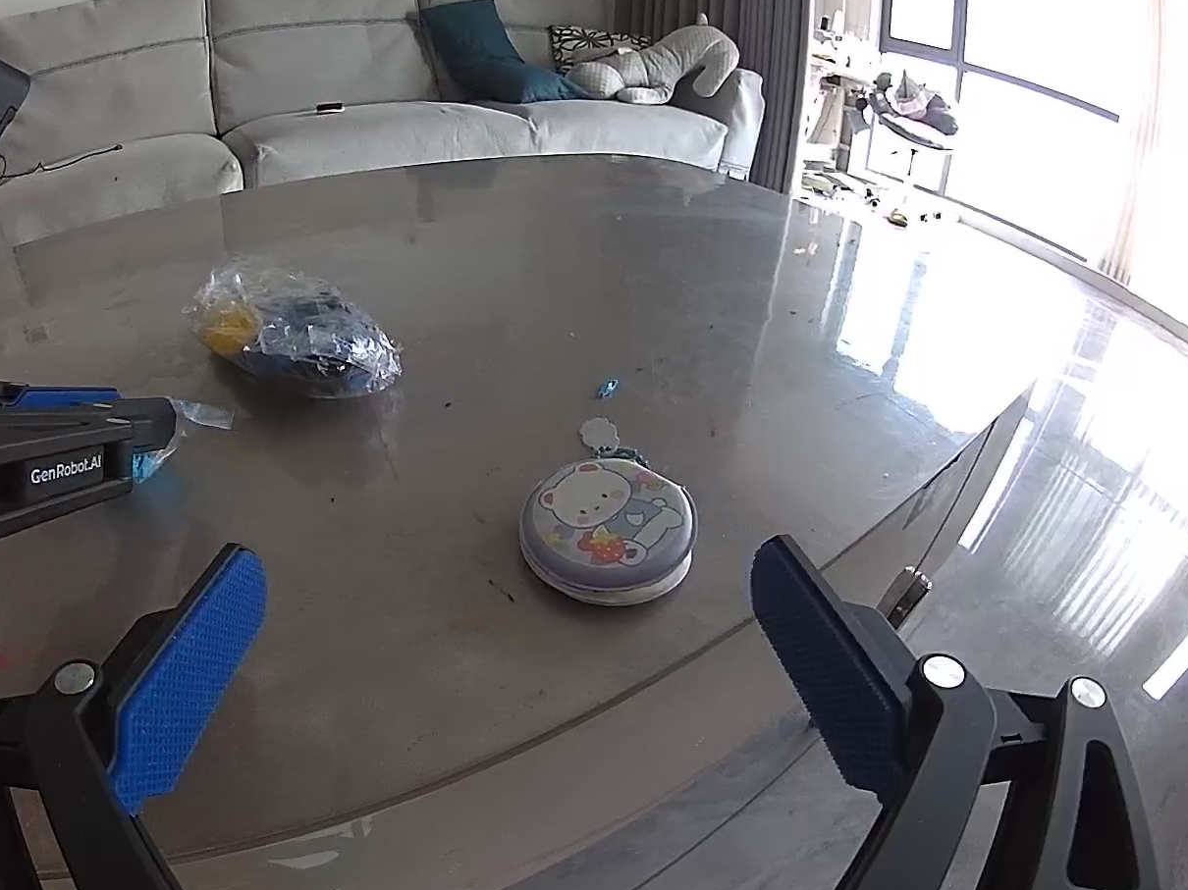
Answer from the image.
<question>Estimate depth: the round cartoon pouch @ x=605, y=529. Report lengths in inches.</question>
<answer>It's 7.0 inches away.</answer>
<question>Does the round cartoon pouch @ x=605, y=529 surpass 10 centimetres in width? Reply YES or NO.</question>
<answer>NO.</answer>
